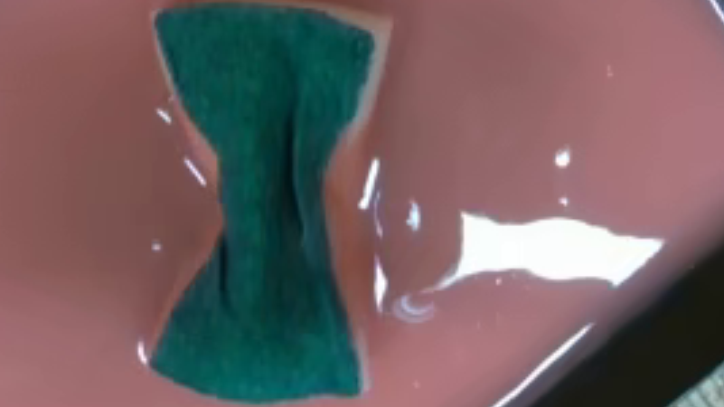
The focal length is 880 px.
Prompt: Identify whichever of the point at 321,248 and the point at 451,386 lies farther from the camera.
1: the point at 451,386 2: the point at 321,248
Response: 1

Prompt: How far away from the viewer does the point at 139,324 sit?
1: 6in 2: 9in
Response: 2

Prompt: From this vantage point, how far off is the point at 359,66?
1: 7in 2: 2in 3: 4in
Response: 1

